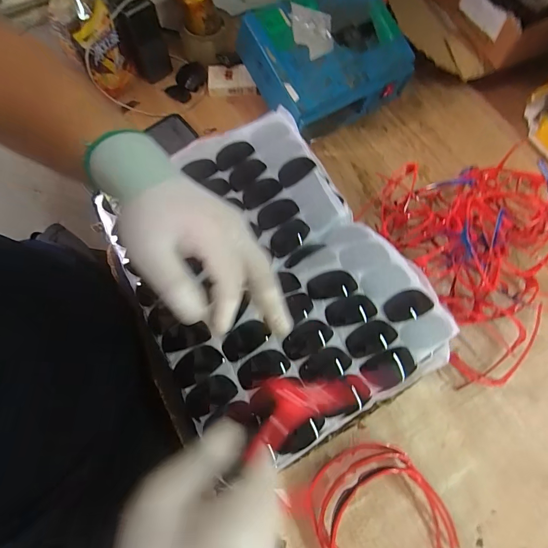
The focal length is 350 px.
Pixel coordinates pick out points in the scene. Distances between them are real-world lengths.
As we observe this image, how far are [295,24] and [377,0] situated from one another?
5.81 inches

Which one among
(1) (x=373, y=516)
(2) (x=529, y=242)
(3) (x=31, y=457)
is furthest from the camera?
(2) (x=529, y=242)

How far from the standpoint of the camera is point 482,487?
17.12 inches

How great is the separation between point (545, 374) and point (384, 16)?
1.957 feet

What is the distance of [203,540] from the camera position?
0.190m

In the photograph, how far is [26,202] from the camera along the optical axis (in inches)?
34.48

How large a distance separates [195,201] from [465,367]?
431mm

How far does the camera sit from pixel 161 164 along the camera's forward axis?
0.931 feet

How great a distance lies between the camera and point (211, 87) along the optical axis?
0.653 meters

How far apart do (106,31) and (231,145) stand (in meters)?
0.305

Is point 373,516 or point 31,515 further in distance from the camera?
point 373,516

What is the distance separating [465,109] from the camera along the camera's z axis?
2.200 feet

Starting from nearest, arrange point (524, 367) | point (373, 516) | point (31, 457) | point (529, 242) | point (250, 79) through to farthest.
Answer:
1. point (31, 457)
2. point (373, 516)
3. point (524, 367)
4. point (529, 242)
5. point (250, 79)

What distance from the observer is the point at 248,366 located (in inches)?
14.78

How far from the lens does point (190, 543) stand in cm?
19.3

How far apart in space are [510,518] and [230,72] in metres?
0.793

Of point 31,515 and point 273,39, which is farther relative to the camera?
point 273,39

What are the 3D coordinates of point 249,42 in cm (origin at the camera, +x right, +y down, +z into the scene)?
(-3.8, -36.0, 55.0)

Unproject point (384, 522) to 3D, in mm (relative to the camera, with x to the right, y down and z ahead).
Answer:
(132, 297, 424)

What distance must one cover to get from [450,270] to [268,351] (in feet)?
1.009

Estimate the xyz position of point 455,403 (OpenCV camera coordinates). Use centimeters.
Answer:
(24.1, 17.2, 47.0)

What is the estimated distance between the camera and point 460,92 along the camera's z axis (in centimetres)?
68.6

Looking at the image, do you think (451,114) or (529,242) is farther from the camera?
(451,114)
